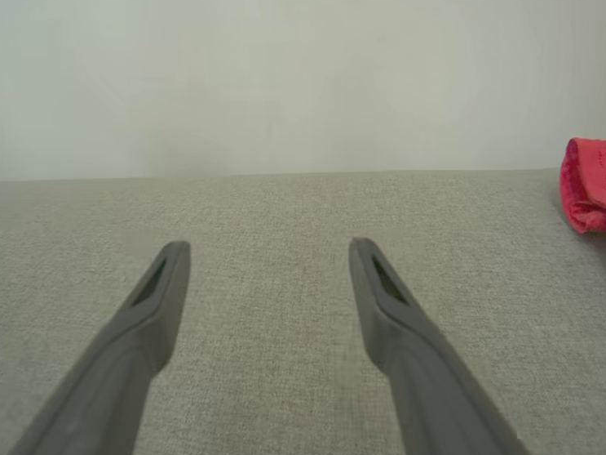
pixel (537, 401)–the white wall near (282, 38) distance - 434 mm
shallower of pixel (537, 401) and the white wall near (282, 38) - pixel (537, 401)
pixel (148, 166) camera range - 557 mm
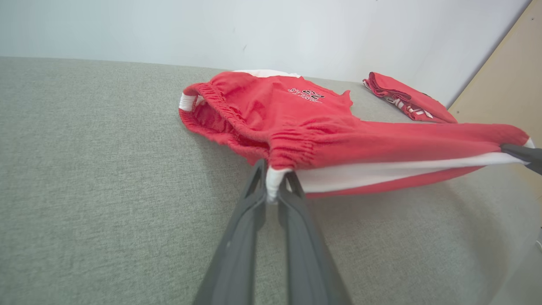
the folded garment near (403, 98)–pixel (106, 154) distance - 512 mm
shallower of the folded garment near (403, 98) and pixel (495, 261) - pixel (495, 261)
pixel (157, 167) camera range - 179 mm
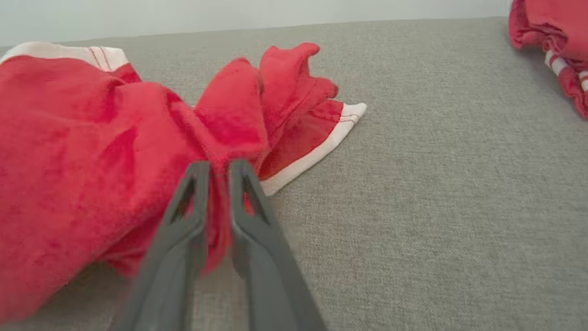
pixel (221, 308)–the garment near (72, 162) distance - 89 mm
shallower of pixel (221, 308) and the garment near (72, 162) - the garment near (72, 162)
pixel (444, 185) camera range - 202 mm
